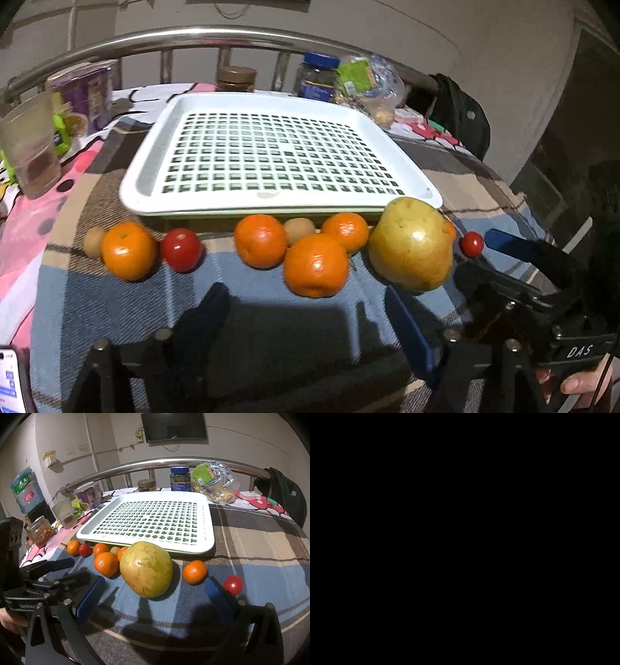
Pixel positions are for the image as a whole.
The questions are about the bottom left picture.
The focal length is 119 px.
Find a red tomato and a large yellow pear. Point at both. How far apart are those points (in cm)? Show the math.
Red tomato: at (84, 550), depth ≈ 23.5 cm
Large yellow pear: at (146, 569), depth ≈ 13.2 cm
Difference in the image plane ≈ 14.7 cm
Depth difference = 23.5 - 13.2 = 10.3 cm
Distance = √(difference in the image plane² + depth difference²) = √(14.7² + 10.3²) = 17.9 cm
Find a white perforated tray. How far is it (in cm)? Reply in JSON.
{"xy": [210, 546], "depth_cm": 17.3}
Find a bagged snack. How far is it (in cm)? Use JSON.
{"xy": [213, 480], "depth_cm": 32.2}
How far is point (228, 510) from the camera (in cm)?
31.0
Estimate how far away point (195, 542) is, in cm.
21.8
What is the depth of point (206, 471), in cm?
32.0
